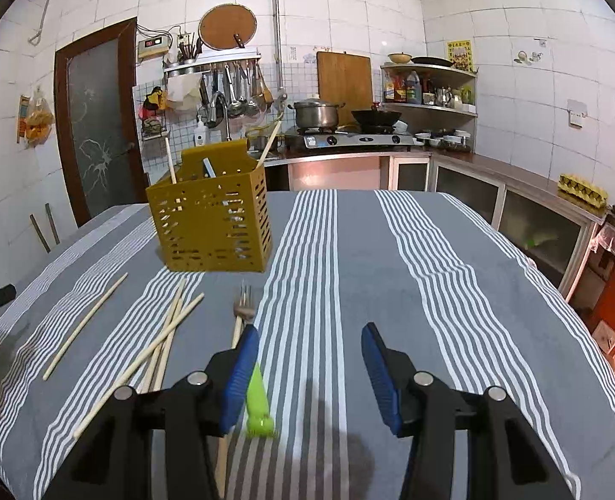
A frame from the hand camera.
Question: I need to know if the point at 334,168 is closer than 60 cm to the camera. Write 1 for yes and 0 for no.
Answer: 0

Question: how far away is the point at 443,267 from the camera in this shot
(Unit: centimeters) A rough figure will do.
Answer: I'd estimate 31 cm.

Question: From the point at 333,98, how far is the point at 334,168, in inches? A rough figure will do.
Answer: Estimated: 28 in.

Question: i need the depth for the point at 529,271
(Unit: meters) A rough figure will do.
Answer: Estimated at 0.27 m.

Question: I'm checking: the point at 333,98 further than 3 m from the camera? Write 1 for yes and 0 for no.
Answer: 0

